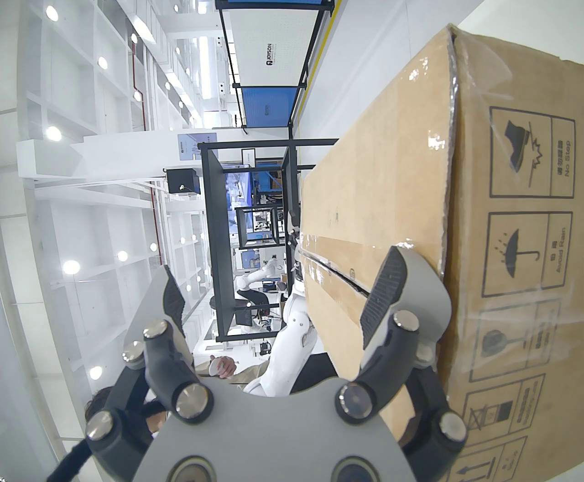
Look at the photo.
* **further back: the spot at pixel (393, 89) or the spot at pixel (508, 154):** the spot at pixel (393, 89)
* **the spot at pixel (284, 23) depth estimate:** 225.3 cm
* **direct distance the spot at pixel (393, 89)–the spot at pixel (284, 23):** 318.0 cm
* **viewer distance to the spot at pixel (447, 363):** 8.8 cm
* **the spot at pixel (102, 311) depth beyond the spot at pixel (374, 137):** 319.3 cm
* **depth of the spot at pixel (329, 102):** 244.1 cm
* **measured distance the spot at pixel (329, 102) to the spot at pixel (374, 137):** 281.1 cm
